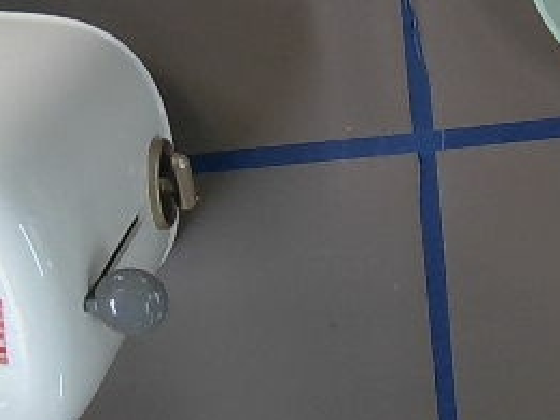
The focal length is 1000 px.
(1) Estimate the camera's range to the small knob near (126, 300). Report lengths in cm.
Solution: The small knob near (126, 300) has a depth from the camera of 33.1 centimeters.
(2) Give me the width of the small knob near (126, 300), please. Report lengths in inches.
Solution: To grasp the small knob near (126, 300), the gripper must open about 0.9 inches.
